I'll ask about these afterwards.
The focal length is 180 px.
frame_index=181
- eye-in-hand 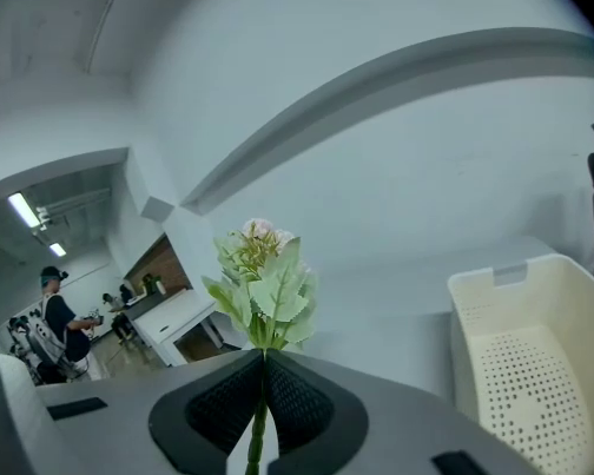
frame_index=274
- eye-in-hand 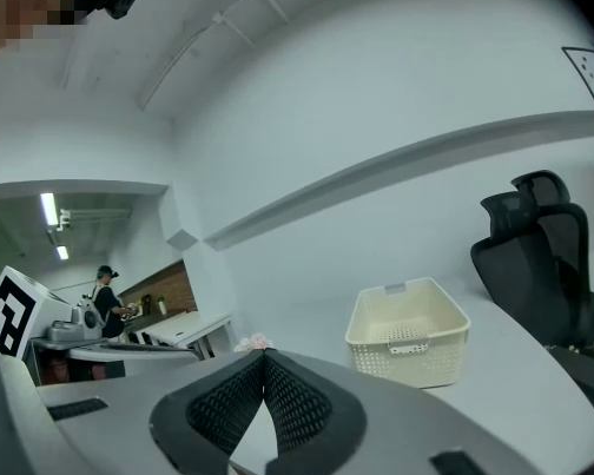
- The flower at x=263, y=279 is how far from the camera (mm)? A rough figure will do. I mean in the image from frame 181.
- Looks like 130 mm.
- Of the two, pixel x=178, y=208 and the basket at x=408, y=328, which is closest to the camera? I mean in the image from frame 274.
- The basket at x=408, y=328 is nearer the lens.
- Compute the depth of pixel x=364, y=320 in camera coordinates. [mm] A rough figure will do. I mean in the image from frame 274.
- Somewhere near 567 mm.
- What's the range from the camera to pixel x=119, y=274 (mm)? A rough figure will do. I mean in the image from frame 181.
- 3335 mm or so.
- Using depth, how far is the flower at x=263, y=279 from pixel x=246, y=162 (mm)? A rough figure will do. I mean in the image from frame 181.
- Around 1007 mm, point to point.
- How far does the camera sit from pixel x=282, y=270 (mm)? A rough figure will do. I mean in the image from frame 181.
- 135 mm, roughly.
